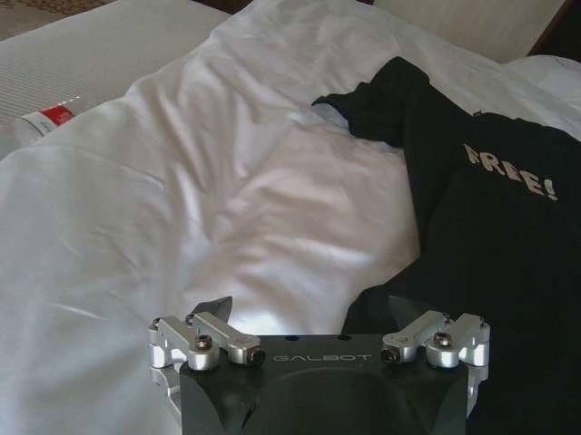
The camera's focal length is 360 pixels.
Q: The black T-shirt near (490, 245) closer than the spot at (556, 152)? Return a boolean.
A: True
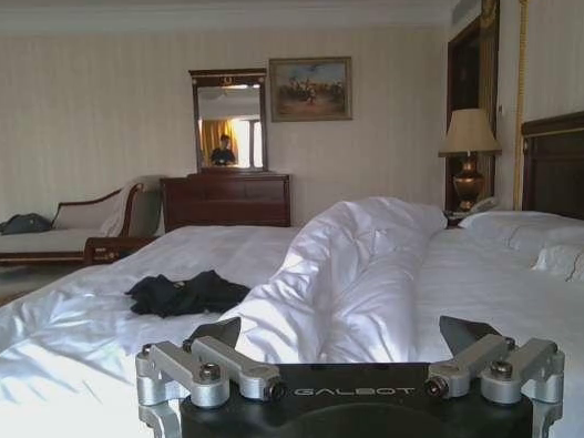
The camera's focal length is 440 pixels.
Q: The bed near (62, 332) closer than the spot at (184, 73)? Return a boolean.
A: True
